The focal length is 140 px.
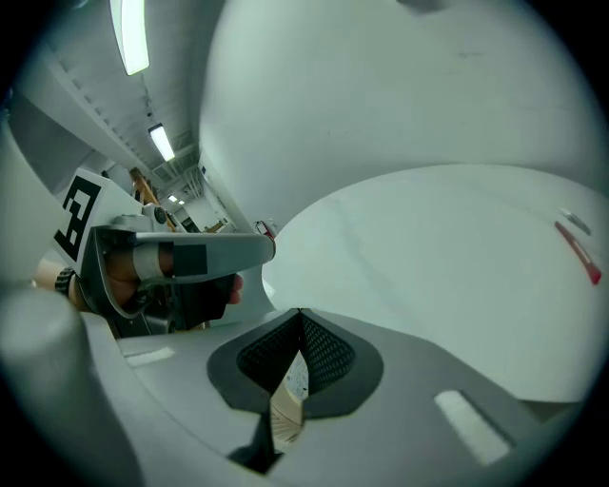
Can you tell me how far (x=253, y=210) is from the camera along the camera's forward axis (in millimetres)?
1966

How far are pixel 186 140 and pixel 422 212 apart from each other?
3890 mm

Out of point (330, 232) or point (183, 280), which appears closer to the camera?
point (183, 280)

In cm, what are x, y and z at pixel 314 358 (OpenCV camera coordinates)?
(1.0, 8.1, 8.2)

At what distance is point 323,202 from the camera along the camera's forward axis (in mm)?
486

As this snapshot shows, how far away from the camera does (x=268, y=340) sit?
0.239 feet

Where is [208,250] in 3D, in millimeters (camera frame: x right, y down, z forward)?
(-60, 7, 85)

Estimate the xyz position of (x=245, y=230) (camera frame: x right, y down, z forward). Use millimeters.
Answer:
(-1265, -218, 3198)

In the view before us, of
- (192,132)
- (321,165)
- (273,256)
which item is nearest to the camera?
(273,256)

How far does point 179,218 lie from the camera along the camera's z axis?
4.126 metres

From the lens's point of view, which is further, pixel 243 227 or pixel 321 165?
pixel 243 227

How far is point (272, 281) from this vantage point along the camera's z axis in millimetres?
251

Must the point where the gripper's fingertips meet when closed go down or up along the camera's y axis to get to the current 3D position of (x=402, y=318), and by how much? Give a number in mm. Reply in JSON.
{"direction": "down", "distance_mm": 21}

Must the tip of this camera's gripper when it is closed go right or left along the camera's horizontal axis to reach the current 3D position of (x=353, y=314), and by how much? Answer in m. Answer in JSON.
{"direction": "right", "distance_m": 0.063}

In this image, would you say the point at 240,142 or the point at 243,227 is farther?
the point at 243,227

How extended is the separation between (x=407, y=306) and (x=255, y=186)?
1.593 m

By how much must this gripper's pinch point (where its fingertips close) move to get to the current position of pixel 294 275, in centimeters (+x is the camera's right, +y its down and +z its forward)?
(-0.3, 0.7, 13.2)

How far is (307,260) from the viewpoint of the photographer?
0.841ft

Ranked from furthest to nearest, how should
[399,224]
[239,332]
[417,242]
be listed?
1. [399,224]
2. [417,242]
3. [239,332]

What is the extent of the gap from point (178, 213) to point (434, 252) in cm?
600.4

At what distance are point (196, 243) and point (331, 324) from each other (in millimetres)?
99

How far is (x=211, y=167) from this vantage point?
2285mm

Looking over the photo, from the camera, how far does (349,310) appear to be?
144 mm

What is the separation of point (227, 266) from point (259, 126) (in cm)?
110.2

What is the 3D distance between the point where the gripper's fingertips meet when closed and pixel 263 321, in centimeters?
2.7

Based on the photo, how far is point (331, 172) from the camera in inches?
26.95

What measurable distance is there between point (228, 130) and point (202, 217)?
14.463ft
